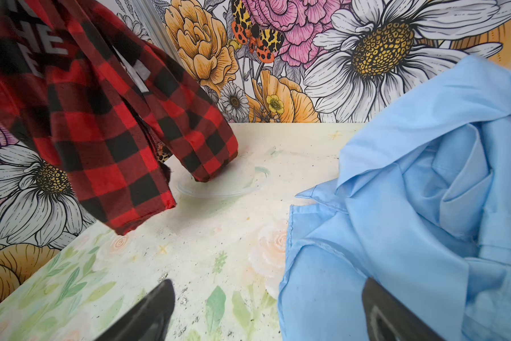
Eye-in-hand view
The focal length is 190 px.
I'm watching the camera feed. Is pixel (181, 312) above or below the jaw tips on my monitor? Below.
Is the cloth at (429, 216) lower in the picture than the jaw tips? No.
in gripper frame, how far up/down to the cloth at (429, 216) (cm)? 3.3 centimetres down.
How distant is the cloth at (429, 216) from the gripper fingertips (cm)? ~19.4 centimetres.
